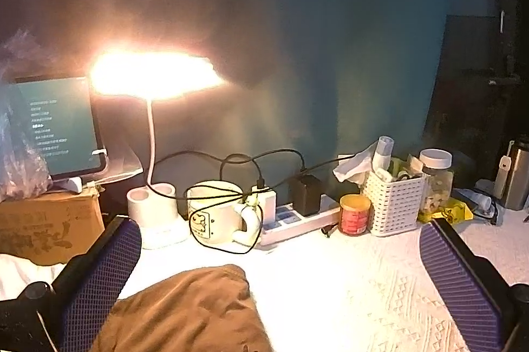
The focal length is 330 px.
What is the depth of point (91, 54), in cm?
46.5
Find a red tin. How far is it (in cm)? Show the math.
Location: (353, 214)
Endpoints: (355, 193), (355, 236)
Span in the image = 236 - 193 = 43 px
Actual span: about 7.8 cm
Distance = focal length * actual span / span in the image = 330 * 7.8 / 43 = 59.9 cm
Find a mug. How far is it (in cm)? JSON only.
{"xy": [219, 211], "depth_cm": 52.3}
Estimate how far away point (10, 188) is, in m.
0.334
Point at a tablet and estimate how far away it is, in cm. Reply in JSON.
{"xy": [30, 131], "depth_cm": 38.2}
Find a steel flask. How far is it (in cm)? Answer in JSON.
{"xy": [519, 172], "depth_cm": 58.8}
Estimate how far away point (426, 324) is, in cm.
35.7
